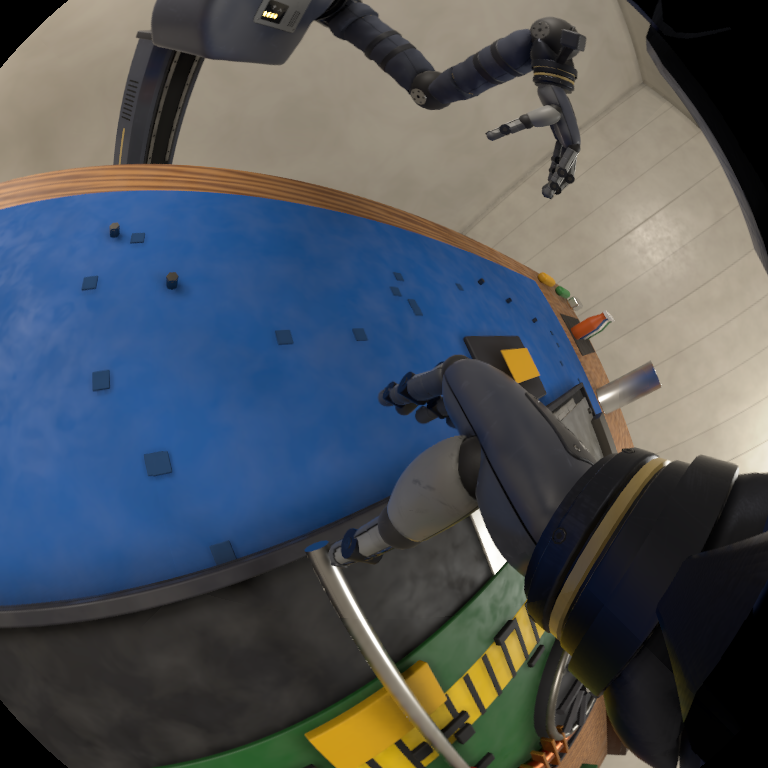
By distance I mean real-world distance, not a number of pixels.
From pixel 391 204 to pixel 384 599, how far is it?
2271 mm

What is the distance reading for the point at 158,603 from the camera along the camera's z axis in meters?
0.106

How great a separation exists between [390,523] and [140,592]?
0.160 meters

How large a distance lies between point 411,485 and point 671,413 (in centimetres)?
239.6

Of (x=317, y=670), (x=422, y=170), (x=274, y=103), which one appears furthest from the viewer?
(x=422, y=170)

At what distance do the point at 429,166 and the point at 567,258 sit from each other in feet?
4.034

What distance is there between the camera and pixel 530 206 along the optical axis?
197.2cm

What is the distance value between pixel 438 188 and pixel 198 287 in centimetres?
222.3

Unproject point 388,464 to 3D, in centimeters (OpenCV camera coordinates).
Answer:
(0.4, 7.7, 28.0)

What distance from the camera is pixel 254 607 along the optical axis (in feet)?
0.490

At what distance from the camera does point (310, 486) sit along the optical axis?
0.745ft

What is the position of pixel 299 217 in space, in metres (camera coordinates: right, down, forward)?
(-0.118, -0.233, 0.363)

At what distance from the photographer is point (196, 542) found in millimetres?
158

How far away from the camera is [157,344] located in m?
0.195

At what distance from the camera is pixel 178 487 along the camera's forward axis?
0.547 feet

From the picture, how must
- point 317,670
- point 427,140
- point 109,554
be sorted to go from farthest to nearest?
point 427,140
point 317,670
point 109,554

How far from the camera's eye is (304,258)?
0.334 metres

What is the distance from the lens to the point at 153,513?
5.82 inches

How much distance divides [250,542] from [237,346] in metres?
0.162

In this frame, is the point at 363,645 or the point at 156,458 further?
the point at 156,458

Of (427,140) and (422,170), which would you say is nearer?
(427,140)

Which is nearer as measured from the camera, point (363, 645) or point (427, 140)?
point (363, 645)

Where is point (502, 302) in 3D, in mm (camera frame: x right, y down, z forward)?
(278, -191, 649)
